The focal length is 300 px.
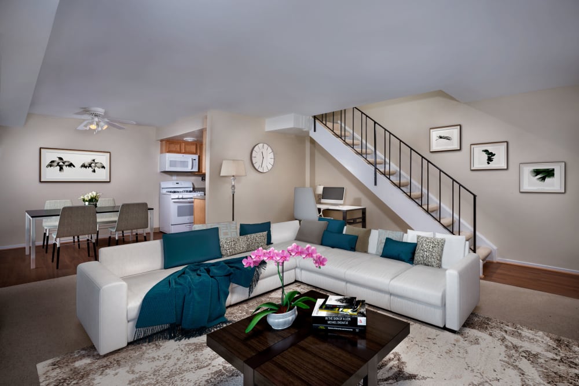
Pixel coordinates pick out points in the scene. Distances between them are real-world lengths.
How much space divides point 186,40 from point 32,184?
5.20m

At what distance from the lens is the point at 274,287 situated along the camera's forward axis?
134 inches

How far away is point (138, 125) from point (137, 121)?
1.62 feet

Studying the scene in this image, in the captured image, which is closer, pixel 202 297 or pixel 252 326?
pixel 252 326

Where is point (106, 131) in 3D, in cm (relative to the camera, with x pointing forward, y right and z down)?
(655, -401, -134)

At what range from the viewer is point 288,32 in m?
2.53

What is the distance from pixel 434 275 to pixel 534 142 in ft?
10.2

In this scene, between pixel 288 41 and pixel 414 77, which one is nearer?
pixel 288 41

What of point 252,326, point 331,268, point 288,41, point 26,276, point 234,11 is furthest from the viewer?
point 26,276

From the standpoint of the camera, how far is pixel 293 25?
242cm

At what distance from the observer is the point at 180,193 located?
291 inches

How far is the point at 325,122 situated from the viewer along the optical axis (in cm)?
611

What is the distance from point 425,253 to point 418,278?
0.48m

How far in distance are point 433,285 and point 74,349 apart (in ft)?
9.67

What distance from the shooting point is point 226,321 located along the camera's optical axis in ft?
8.79

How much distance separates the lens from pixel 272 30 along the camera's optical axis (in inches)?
98.5

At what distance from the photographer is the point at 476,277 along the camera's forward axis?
288 centimetres

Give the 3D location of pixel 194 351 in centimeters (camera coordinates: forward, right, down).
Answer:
(227, -72, 120)

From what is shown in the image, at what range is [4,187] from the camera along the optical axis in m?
5.46

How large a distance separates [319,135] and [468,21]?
3.57 metres

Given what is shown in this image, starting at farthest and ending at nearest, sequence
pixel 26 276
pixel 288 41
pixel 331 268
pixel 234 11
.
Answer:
pixel 26 276
pixel 331 268
pixel 288 41
pixel 234 11

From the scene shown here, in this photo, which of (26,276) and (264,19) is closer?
(264,19)

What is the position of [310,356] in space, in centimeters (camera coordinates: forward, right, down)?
(160, 11, 87)
